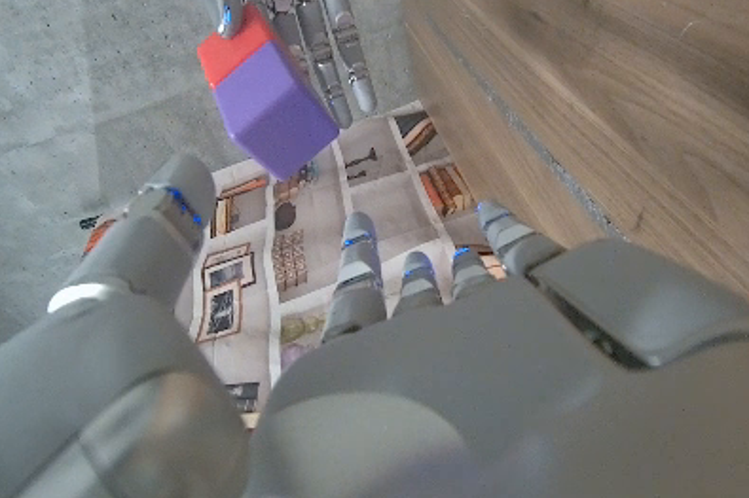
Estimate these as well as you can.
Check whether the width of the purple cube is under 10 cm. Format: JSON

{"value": true}

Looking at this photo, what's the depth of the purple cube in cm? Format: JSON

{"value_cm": 19.2}

